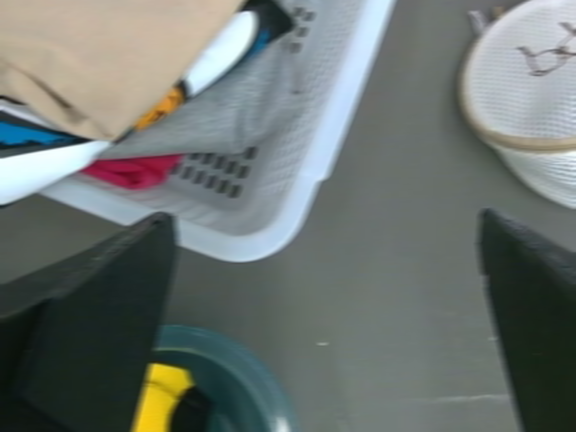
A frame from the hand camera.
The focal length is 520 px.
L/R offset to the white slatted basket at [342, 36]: Right by 1.1 cm
